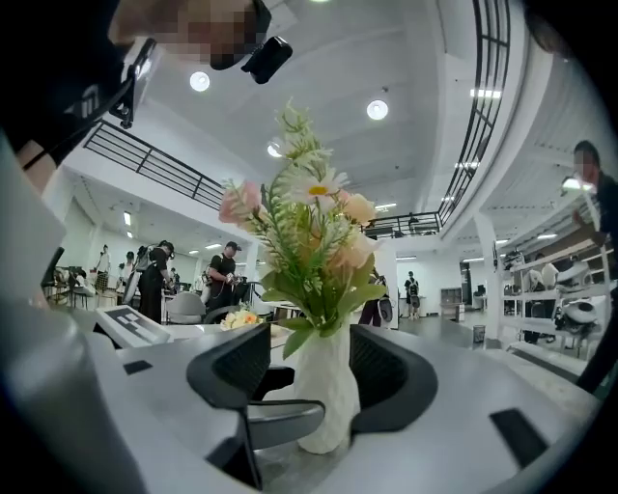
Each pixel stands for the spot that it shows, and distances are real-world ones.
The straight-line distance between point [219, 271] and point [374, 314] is 273 cm.
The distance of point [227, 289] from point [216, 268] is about 34 cm.
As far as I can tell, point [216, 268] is 186 cm from the camera.
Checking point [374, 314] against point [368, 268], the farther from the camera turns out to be point [374, 314].
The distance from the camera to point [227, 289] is 191 cm.
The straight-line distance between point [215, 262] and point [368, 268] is 224 cm.
